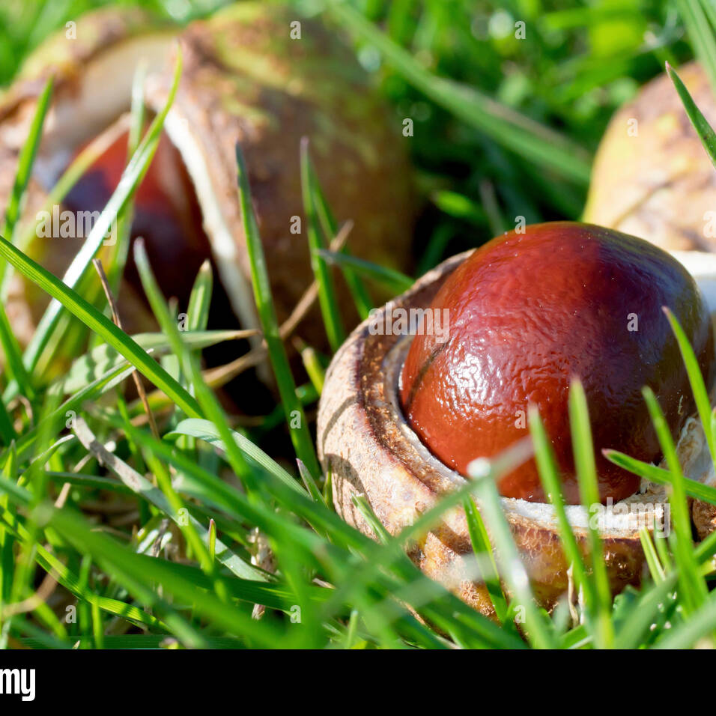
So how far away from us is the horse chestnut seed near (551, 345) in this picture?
12.4 cm.
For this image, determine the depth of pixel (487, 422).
12.6 cm.
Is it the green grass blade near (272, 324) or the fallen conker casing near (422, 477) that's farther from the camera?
The green grass blade.
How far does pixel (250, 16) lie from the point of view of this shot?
19.4 cm.
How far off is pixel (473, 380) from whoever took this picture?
12.6 cm.
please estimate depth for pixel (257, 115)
17.8 cm.
